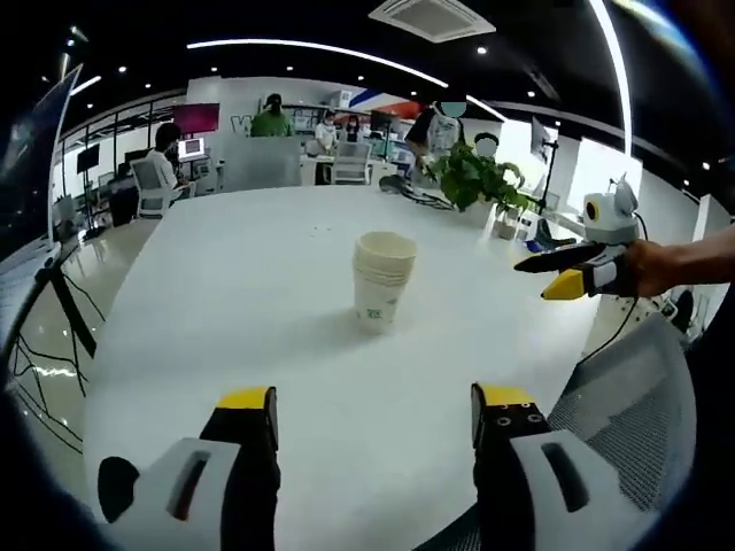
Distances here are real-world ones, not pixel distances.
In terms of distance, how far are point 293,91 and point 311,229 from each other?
4.836m

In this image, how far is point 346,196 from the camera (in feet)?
3.194

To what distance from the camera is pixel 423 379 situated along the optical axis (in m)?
0.257

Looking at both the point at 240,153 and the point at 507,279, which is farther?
the point at 240,153

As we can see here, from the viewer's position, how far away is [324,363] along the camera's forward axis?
10.29 inches

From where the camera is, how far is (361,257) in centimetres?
26.2

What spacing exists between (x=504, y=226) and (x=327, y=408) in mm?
844

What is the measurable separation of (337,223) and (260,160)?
81.7cm

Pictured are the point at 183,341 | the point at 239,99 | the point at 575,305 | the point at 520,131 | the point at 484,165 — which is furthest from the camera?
the point at 520,131

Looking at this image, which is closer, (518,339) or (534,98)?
(518,339)

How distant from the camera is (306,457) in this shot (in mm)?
162

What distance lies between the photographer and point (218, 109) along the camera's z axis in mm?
1775

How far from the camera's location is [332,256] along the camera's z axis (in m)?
0.487

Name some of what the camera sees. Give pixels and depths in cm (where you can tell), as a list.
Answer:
- grey mesh chair (627,390)
- round white table (217,287): 34.5 cm
- potted plant (478,178): 71.7 cm

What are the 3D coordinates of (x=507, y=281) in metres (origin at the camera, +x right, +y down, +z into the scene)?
(0.304, 0.013, 0.497)

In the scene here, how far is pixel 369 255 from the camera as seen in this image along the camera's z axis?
0.254 metres

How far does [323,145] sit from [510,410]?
4.008 meters

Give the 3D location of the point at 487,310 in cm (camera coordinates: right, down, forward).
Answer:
(19.9, 6.1, 39.1)
